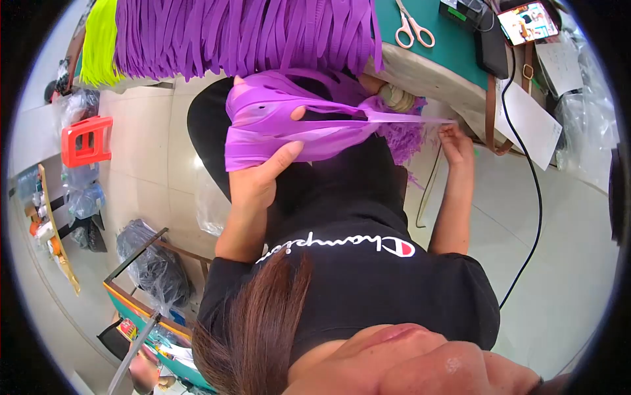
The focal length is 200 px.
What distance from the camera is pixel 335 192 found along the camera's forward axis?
417 millimetres

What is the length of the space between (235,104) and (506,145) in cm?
49.4

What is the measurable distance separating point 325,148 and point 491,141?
31.4 centimetres

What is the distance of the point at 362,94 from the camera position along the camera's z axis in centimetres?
39.3

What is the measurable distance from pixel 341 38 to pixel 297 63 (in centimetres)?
7.6

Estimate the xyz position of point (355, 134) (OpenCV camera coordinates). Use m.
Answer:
(0.051, -0.077, 0.254)

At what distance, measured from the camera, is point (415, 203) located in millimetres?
1095

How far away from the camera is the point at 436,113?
96.5 cm

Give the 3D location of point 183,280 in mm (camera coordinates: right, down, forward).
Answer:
(-1089, 716, 1276)

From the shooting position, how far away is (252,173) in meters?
0.207

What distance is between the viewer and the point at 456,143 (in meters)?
0.336

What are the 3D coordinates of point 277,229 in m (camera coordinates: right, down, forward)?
(-0.068, 0.063, 0.346)

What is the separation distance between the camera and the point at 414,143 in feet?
3.106

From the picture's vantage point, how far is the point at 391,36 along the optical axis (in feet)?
0.700

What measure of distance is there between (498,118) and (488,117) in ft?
0.142

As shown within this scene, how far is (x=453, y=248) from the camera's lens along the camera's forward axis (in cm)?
34.0
